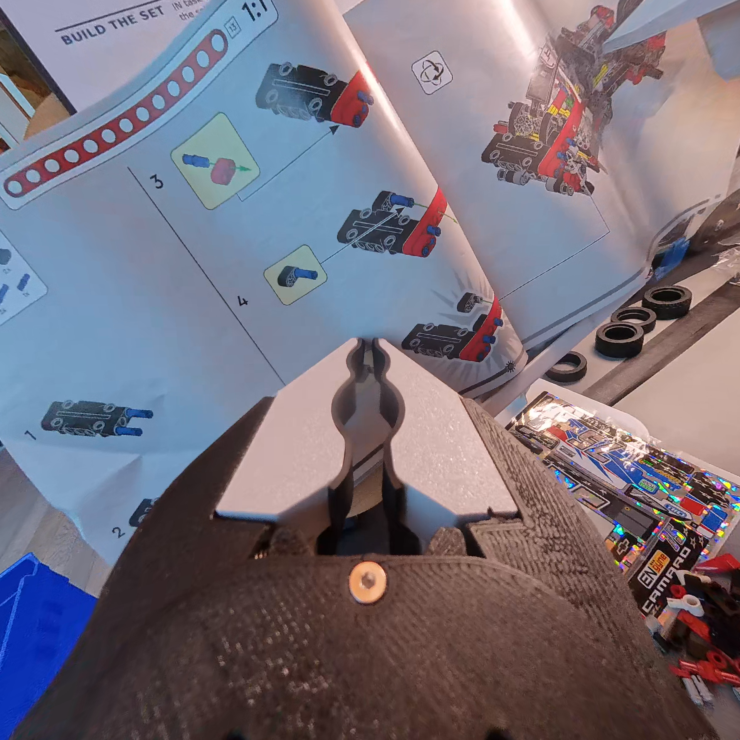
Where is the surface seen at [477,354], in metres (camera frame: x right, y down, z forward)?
(0.054, -0.008, 0.157)

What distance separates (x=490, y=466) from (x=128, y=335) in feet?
0.491

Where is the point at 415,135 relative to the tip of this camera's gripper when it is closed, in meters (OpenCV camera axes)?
(0.023, -0.105, 0.006)

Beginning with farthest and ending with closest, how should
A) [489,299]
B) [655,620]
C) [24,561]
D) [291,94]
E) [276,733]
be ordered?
[24,561] → [655,620] → [489,299] → [291,94] → [276,733]

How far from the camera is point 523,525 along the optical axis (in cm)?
6.3

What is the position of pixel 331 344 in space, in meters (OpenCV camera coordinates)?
(-0.018, -0.012, 0.144)

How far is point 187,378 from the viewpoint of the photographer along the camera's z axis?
0.139 m

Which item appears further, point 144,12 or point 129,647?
point 144,12

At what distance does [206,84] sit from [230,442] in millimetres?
136

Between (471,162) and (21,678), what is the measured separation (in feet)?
1.581

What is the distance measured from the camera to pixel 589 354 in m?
0.376

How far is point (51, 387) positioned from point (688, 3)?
346mm

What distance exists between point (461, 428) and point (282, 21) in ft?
0.525

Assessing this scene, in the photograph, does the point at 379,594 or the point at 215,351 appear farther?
the point at 215,351

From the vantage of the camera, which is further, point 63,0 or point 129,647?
point 63,0

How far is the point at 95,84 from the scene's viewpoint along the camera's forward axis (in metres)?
0.132

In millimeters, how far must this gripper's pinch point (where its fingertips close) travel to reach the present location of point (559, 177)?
142

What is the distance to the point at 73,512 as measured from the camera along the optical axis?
14.4 centimetres

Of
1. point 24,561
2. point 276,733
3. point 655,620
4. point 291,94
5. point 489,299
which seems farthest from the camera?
point 24,561

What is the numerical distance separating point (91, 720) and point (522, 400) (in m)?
0.366

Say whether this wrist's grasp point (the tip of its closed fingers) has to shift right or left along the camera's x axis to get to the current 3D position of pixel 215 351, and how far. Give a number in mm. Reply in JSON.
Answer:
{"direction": "left", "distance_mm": 69}

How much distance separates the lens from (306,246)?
13.5cm

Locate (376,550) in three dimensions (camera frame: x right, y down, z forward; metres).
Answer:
(0.006, 0.173, 0.296)

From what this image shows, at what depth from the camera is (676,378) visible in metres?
0.311

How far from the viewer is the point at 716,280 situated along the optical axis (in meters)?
0.386

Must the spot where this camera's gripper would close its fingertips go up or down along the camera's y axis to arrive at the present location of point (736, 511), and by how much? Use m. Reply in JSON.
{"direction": "down", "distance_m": 0.115}

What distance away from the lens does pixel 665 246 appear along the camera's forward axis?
367 millimetres
